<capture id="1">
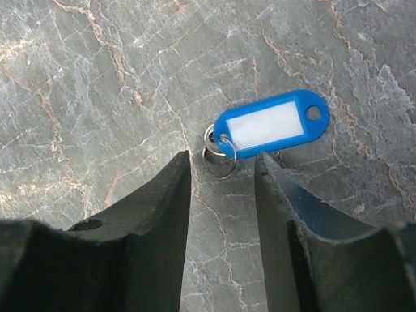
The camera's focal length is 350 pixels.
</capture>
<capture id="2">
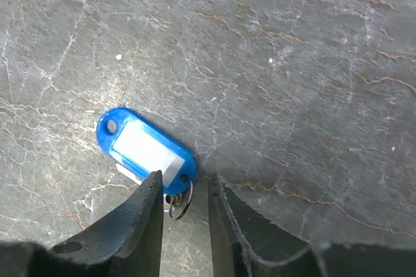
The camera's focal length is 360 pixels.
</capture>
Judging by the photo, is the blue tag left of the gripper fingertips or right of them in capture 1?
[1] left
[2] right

[2]

